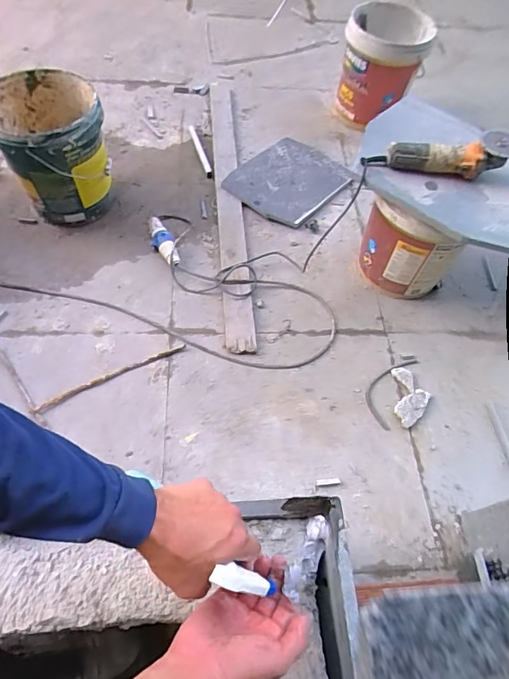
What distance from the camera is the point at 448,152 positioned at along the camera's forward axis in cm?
104.4

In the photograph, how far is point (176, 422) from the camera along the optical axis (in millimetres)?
1079

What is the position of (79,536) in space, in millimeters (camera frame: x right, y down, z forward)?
(-138, 155, 343)

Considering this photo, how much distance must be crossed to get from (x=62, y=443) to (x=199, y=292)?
0.98 m

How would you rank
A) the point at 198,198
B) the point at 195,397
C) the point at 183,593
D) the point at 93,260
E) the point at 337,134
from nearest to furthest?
the point at 183,593 < the point at 195,397 < the point at 93,260 < the point at 198,198 < the point at 337,134

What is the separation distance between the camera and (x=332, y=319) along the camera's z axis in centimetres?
127.6

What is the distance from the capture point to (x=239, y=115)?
69.35 inches

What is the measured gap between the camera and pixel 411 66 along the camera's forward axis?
1582mm

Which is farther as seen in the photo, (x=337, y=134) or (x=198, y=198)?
(x=337, y=134)

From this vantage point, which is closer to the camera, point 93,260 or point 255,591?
point 255,591

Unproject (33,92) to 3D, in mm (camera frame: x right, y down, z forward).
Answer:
(-658, -734, 1330)

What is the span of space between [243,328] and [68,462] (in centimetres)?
91.3

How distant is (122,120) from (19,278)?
82.4cm

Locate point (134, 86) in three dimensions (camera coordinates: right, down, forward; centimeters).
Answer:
(-49.7, -104.8, 185.8)

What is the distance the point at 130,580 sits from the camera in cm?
57.3

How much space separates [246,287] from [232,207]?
1.082 ft

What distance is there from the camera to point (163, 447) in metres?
1.04

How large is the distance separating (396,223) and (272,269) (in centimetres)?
40.5

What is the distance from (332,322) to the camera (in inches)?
49.98

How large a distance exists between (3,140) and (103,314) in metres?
0.51

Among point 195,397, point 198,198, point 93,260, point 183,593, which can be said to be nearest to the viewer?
point 183,593

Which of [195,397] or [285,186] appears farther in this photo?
[285,186]

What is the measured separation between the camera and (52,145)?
3.809ft
